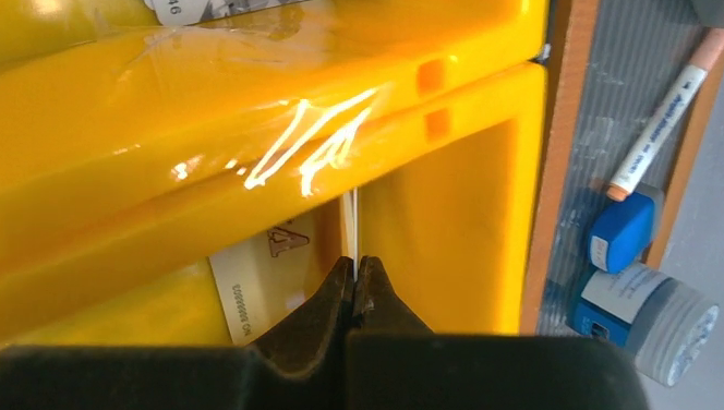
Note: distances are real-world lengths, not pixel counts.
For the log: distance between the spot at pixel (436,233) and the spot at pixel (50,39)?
4.5 inches
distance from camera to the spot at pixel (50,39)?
4.5 inches
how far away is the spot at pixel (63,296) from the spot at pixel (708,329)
13.8 inches
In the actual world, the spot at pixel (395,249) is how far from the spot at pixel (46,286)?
4.8 inches
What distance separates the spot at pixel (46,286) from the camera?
2.6 inches
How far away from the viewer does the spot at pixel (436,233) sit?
5.9 inches
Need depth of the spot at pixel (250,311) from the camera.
7.0 inches
